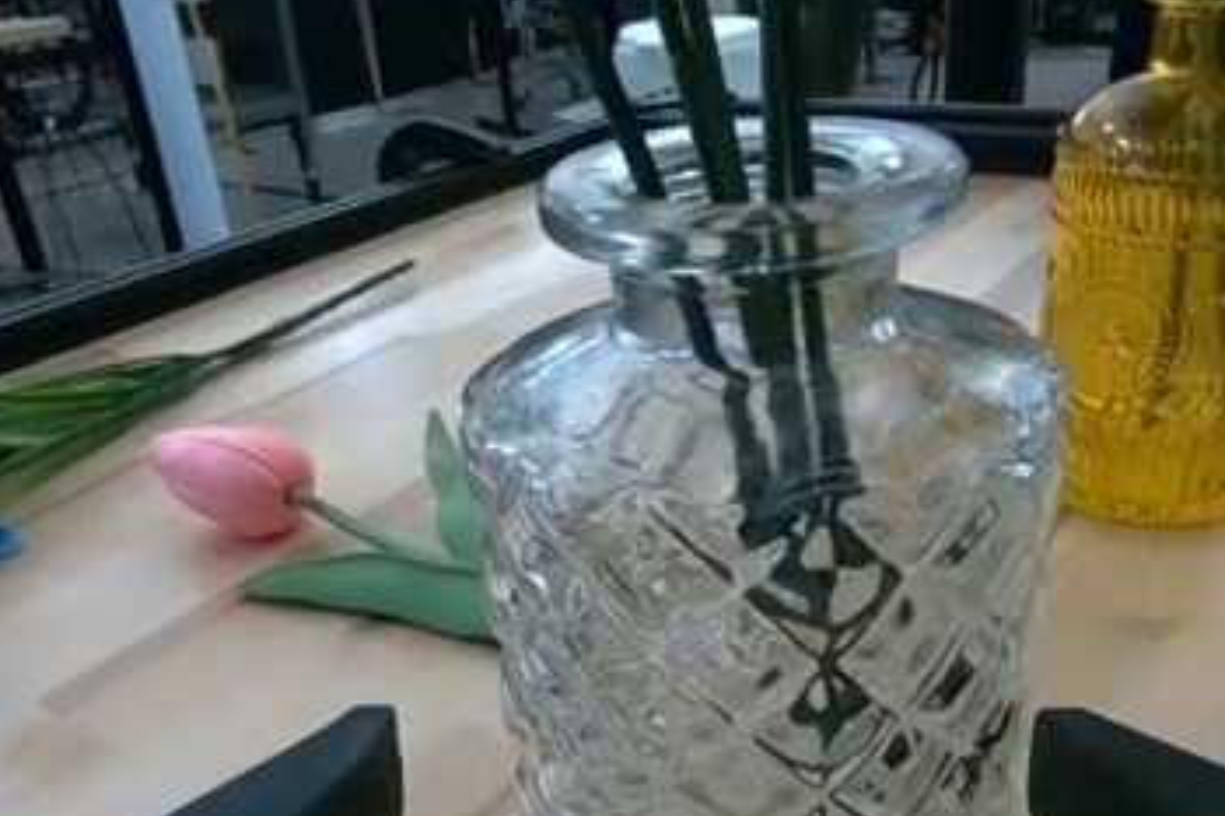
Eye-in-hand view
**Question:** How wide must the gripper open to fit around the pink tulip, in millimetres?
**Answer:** 40 mm.

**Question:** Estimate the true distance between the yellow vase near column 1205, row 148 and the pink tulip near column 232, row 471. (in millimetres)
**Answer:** 256 mm.

